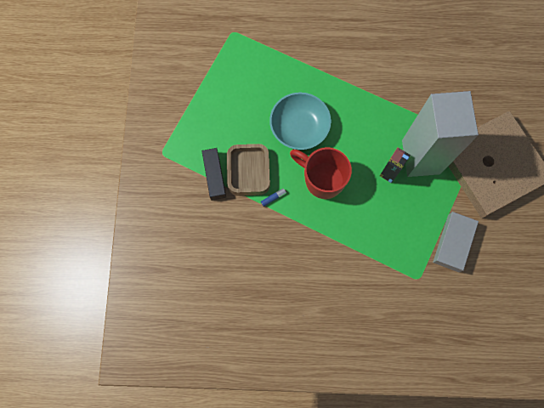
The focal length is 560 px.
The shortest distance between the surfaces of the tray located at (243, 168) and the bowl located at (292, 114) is 22 mm.
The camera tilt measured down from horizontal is 76°.
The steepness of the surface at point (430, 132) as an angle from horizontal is 90°.
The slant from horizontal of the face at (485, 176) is 0°.
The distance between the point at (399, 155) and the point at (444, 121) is 116 mm.
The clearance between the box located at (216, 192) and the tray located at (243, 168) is 6 mm.
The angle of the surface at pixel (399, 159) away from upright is 90°.
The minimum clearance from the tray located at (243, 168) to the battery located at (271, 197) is 9 mm.
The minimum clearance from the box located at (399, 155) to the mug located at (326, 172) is 55 mm.
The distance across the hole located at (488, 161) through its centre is 19 mm.
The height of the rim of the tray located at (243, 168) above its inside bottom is 16 mm.
